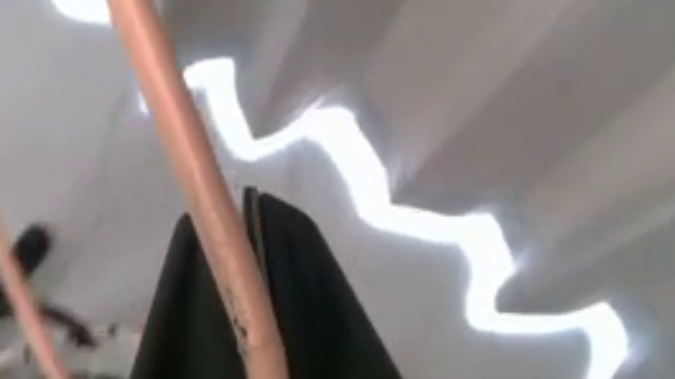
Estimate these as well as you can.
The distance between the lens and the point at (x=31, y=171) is 1110 mm.
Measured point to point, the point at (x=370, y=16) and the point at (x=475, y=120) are 167 mm apart.
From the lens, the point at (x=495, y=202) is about 1122 mm away.
